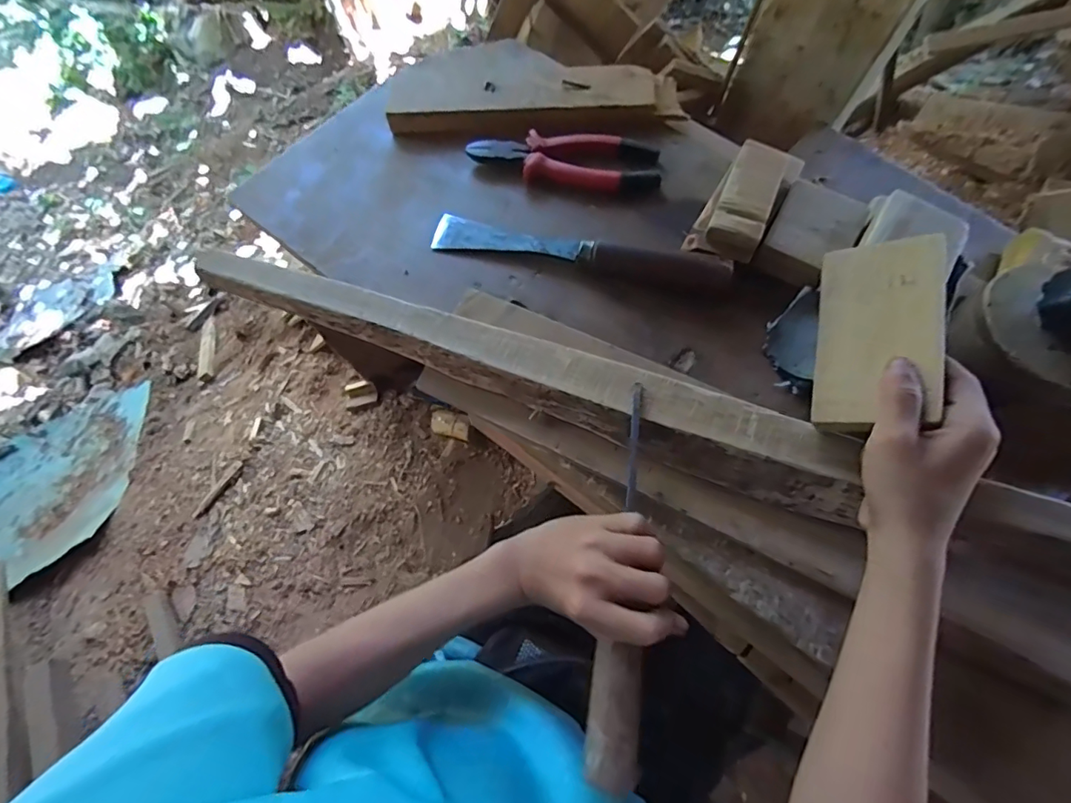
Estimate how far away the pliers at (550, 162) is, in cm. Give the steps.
Edge pixels: (465, 151), (657, 164)
Actual size parallel to the image plane ≈ 18.7 cm
Size in the image = √((657 − 465)² + (164 − 151)²) = 192 px
Focal length ≈ 490 px
Distance = focal length × actual size / size in the image = 490 × 18.7 / 192 = 47.7 cm
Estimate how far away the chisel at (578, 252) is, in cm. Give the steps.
Edge pixels: (434, 230), (733, 275)
Actual size parallel to the image plane ≈ 26.7 cm
Size in the image = √((733 − 434)² + (275 − 230)²) = 302 px
Distance = focal length × actual size / size in the image = 490 × 26.7 / 302 = 43.3 cm
